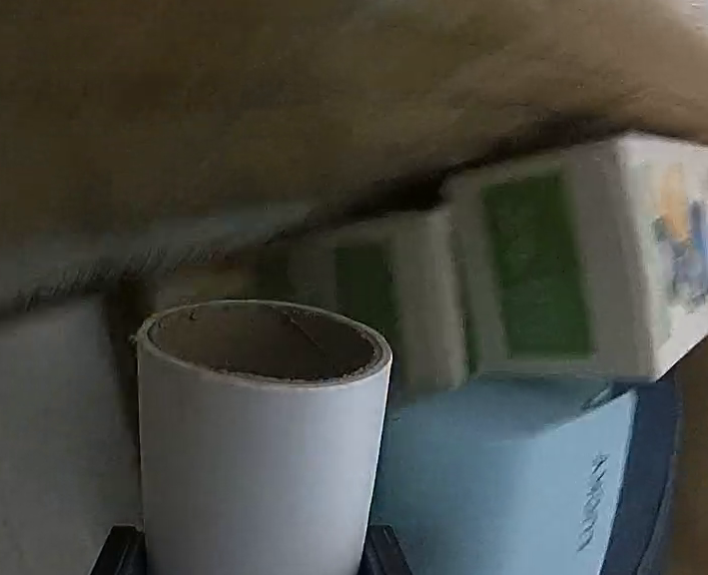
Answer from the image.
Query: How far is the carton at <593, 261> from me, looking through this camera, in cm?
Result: 11.3 cm
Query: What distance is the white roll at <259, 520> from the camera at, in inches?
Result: 3.3 in
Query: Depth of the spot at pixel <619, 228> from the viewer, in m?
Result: 0.109 m
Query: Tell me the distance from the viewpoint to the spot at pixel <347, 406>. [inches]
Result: 3.4 in
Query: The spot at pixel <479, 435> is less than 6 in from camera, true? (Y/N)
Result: Y
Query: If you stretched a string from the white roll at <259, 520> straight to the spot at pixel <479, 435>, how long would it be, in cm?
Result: 5.0 cm
